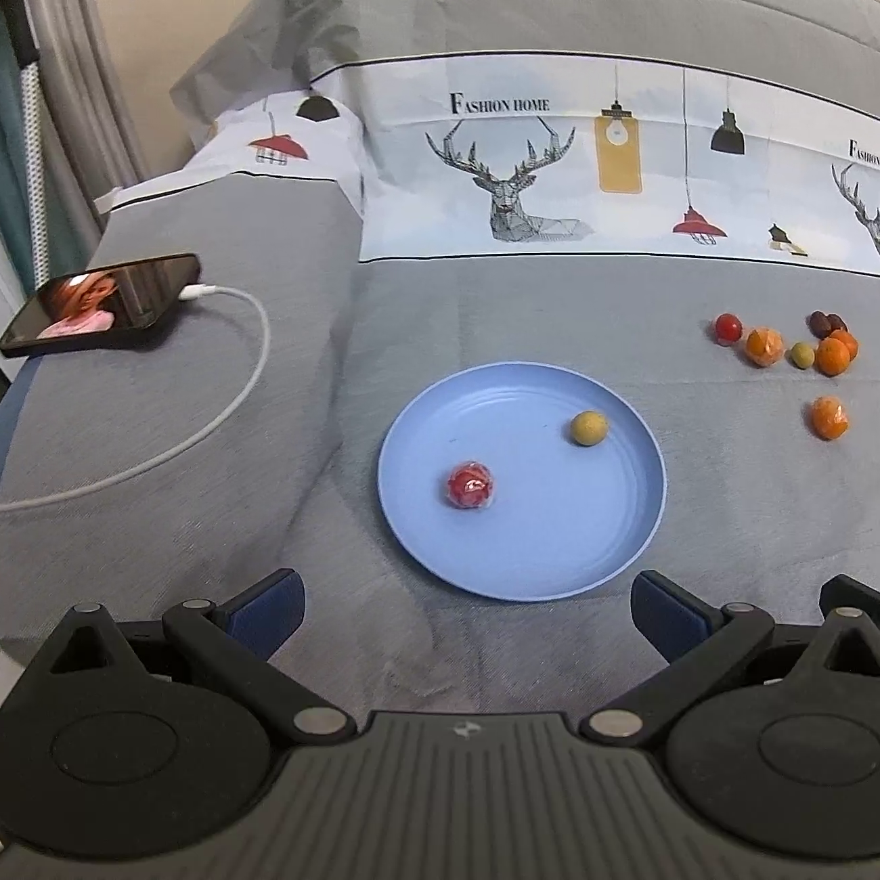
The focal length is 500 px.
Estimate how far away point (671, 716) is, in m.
0.060
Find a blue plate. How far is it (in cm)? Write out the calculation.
Pixel: (554, 562)
Edges: (376, 482), (666, 482)
Size in pixels = 666 - 376 = 290 px
Real size: about 20.2 cm
Depth = focal length * real size / size in pixels = 500 * 20.2 / 290 = 34.8 cm
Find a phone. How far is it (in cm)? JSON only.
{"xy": [104, 305], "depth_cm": 24.5}
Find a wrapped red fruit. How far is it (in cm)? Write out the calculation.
Pixel: (470, 486)
Edges: (445, 485), (493, 485)
Size in pixels = 493 - 445 = 48 px
Real size: about 3.2 cm
Depth = focal length * real size / size in pixels = 500 * 3.2 / 48 = 33.3 cm
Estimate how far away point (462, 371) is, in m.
0.396
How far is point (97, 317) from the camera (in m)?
0.238
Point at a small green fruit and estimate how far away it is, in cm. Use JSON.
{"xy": [803, 354], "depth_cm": 42.2}
